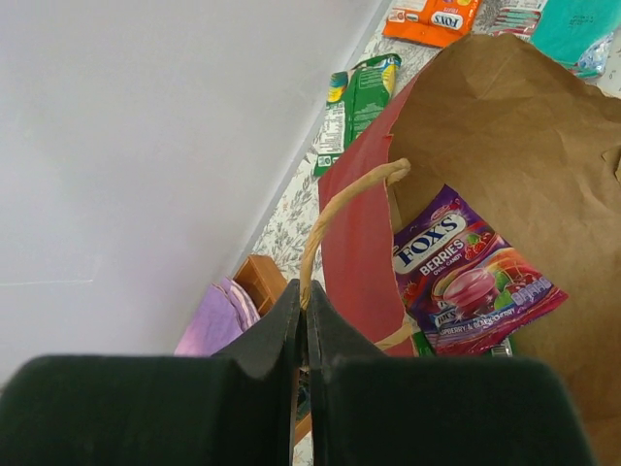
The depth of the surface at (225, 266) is 73 centimetres.
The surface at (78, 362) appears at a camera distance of 3 centimetres.
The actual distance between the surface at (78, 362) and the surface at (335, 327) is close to 7 centimetres.
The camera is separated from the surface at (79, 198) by 51 centimetres.
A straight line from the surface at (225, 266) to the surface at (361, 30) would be 48 centimetres long.
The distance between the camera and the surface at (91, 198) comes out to 52 centimetres.
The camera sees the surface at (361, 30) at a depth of 59 centimetres.
